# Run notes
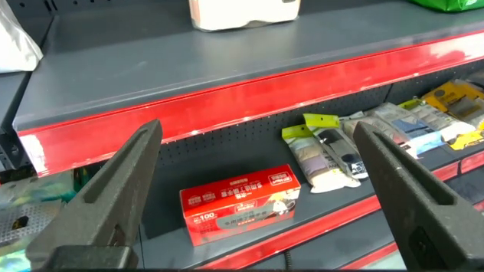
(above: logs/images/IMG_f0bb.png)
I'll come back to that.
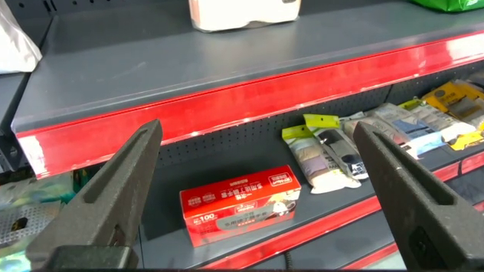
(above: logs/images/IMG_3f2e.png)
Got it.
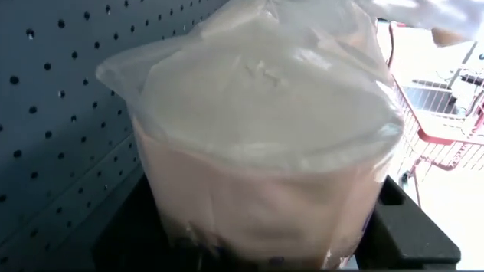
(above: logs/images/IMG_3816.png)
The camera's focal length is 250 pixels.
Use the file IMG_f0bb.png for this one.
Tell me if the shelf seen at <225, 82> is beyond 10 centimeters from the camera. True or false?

true

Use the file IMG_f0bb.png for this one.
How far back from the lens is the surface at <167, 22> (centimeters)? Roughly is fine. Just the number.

38

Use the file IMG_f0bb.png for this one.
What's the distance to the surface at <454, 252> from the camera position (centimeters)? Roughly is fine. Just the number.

7

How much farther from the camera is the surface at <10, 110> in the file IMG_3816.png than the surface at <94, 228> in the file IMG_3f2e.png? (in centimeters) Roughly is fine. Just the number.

11

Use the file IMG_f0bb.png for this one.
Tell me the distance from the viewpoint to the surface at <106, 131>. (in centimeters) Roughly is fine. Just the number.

23

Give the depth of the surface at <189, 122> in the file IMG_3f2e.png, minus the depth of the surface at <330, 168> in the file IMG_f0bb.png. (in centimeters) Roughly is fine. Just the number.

-42

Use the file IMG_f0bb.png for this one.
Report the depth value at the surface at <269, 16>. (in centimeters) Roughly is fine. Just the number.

35

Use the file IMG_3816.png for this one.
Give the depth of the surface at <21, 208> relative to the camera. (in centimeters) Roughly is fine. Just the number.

20

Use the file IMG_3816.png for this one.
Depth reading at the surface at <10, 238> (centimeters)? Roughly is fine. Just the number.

20

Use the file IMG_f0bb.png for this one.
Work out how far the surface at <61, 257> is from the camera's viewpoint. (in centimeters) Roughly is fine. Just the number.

6

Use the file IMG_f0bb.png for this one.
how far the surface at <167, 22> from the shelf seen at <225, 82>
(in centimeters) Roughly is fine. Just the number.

20

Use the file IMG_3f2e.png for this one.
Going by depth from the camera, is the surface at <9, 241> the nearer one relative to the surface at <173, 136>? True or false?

false

